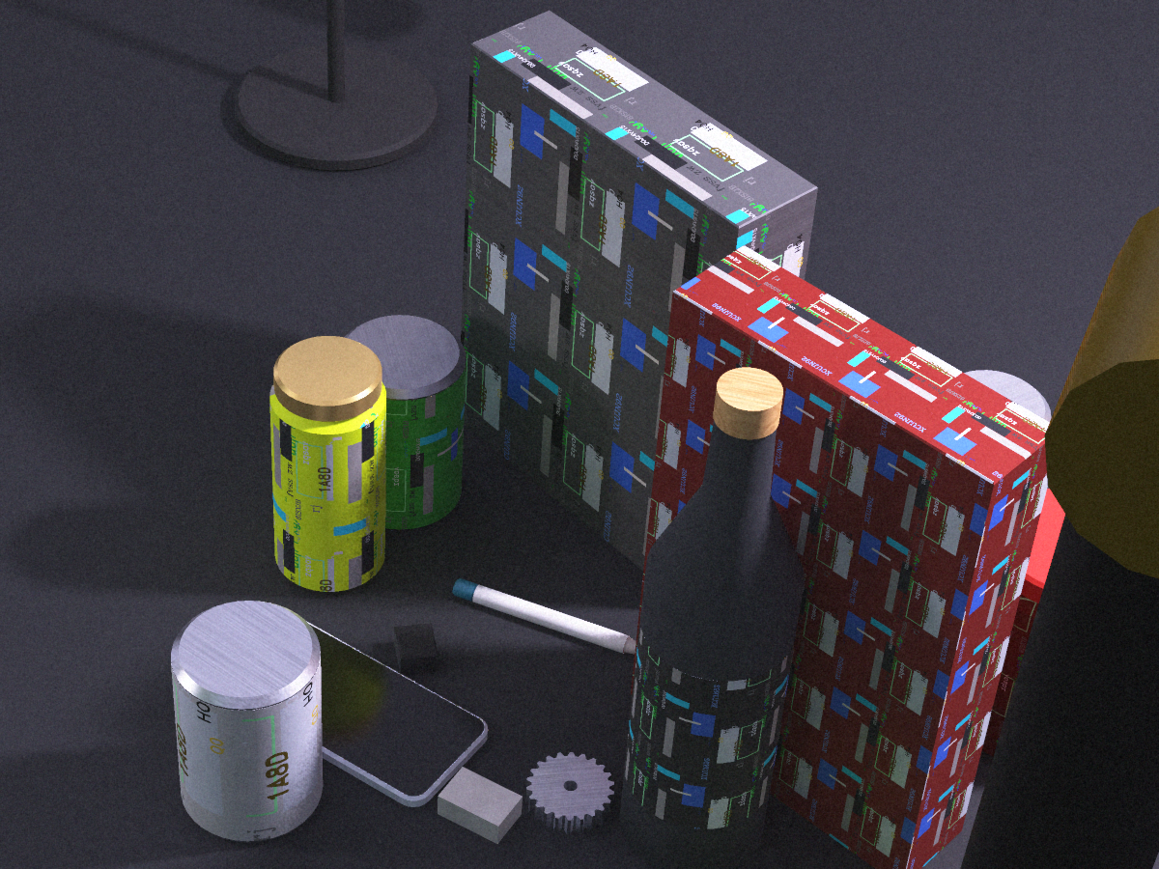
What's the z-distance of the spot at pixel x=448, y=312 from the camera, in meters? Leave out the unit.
1.62
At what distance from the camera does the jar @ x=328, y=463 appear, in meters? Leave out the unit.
1.35
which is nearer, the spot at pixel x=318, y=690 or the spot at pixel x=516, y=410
spot at pixel x=318, y=690
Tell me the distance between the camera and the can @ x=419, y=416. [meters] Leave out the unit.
1.40
